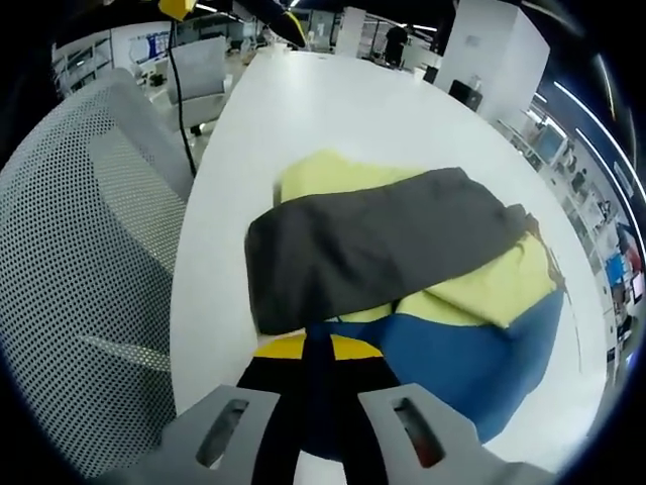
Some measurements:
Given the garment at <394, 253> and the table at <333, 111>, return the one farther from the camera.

The table.

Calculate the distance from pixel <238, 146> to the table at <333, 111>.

18.8 centimetres.

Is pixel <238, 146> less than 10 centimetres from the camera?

Nope.

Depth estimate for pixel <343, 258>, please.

14.5 centimetres.

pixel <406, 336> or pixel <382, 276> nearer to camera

Pixel <406, 336>.

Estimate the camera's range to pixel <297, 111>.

29.9 centimetres.

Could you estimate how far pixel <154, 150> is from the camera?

15.3 centimetres.

